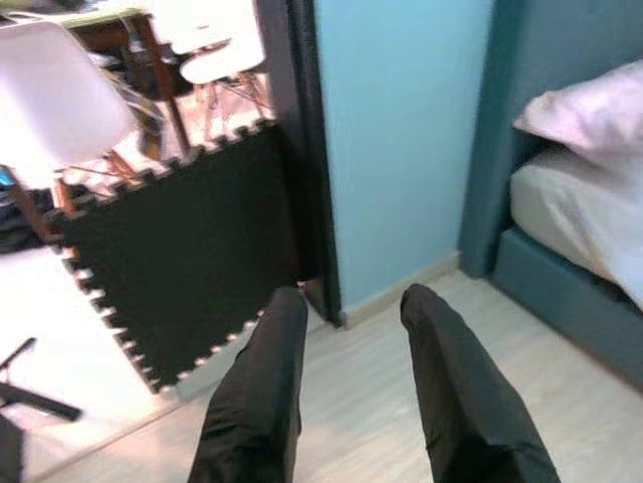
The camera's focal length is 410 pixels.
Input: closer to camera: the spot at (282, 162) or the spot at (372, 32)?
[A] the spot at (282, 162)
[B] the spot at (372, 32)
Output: [B] the spot at (372, 32)
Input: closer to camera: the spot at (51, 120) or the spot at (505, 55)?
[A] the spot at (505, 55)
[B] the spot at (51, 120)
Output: [A] the spot at (505, 55)
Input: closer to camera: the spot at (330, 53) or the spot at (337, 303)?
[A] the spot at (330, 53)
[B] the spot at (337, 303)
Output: [A] the spot at (330, 53)
